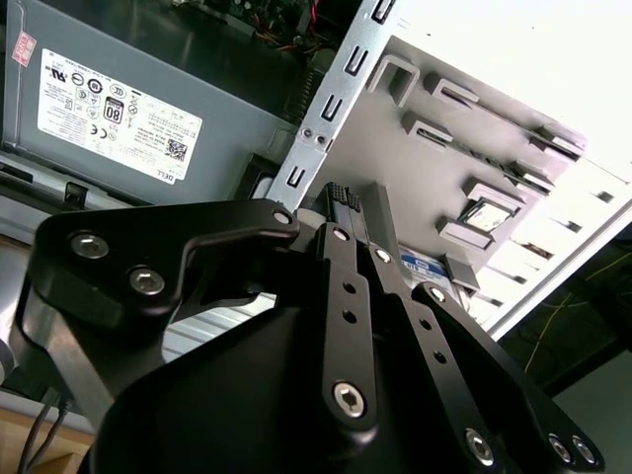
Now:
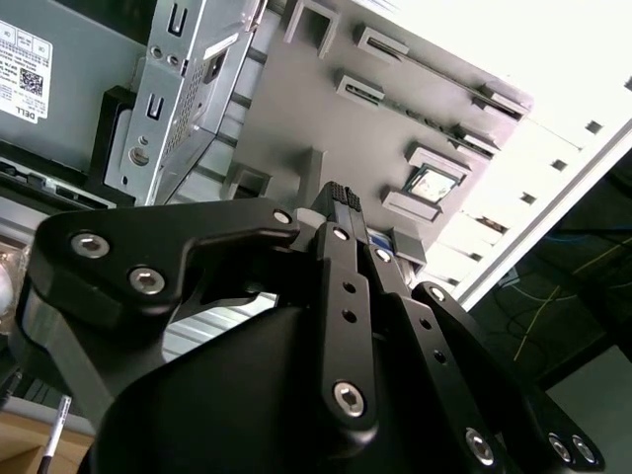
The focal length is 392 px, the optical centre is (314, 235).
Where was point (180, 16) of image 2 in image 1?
[334, 105]
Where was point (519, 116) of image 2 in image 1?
[577, 157]
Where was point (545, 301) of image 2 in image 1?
[558, 307]
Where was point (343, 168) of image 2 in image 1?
[402, 201]
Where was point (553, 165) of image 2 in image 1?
[599, 196]
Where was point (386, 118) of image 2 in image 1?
[450, 157]
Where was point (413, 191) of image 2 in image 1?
[468, 221]
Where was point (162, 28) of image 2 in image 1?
[316, 113]
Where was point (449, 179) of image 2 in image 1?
[505, 211]
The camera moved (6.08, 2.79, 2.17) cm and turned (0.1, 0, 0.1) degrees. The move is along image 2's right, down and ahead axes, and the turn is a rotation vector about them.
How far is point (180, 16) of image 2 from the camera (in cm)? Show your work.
In image 1: (334, 105)
Lens distortion: small
Without the rotation = (334, 105) rotated by (-0.1, 0, -0.1) degrees = (334, 106)
Shift in x = 334 - 180 = 154 px
Pixels from centre = 334 - 314 = 20 px
Depth = (focal length × move right - pixels from centre × move ahead) / shift = (392 × 6.08 - 20 × 2.17) / 154 = (2383.36 - 43.4) / 154 = 2339.96 / 154 = 15.2 cm
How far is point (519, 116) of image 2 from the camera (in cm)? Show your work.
In image 1: (577, 157)
Lens distortion: small
Without the rotation = (577, 157) rotated by (-0.1, 0, -0.1) degrees = (577, 157)
Shift in x = 577 - 519 = 58 px
Pixels from centre = 577 - 314 = 263 px
Depth = (focal length × move right - pixels from centre × move ahead) / shift = (392 × 6.08 - 263 × 2.17) / 58 = (2383.36 - 570.71) / 58 = 1812.65 / 58 = 31.3 cm
